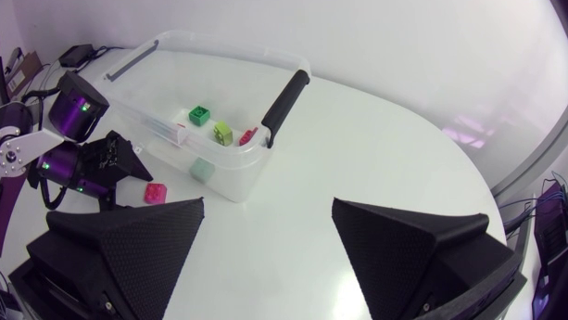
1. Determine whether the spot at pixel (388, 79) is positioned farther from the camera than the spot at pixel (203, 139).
Yes.
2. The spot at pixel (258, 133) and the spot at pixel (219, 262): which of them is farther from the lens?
spot at pixel (219, 262)
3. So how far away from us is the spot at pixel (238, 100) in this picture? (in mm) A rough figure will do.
340
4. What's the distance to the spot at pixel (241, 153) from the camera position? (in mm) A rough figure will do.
171
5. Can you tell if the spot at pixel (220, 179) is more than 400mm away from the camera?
No.
